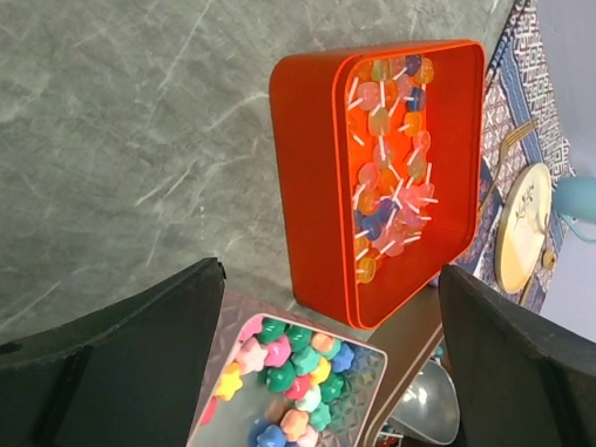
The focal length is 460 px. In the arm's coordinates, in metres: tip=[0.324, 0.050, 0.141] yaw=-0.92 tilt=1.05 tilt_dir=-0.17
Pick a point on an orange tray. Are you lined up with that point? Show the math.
Orange tray: pixel (310, 85)
Going straight down, the gripper lands at: (131, 211)
Offset right in the picture ≈ 0.091 m
Offset up in the picture ≈ 0.064 m
Picture right, in the arm's axes = (cos(yaw), sin(yaw)) = (cos(-0.92), sin(-0.92)) = (0.606, -0.796)
Picture up, in the arm's axes = (-sin(yaw), cos(yaw)) = (0.796, 0.606)
Move = offset right × picture right + offset up × picture up = 0.091 × (0.606, -0.796) + 0.064 × (0.796, 0.606) = (0.106, -0.034) m
New position = tip + move = (0.324, 0.050) + (0.106, -0.034) = (0.430, 0.016) m
Length of the move = √(0.106² + (-0.034)²) = 0.111 m
Lined up (within 0.02 m)? 0.111 ≥ 0.02, so no
